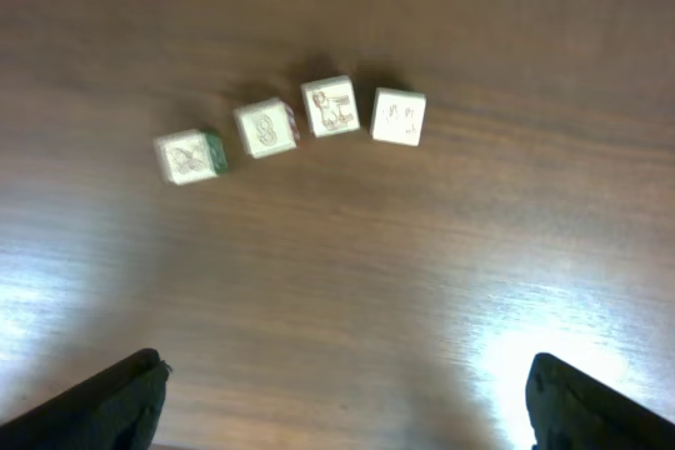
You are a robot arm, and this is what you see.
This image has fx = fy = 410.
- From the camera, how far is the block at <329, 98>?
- About 26.0 centimeters.
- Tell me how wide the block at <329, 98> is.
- Just about 3.1 centimeters.
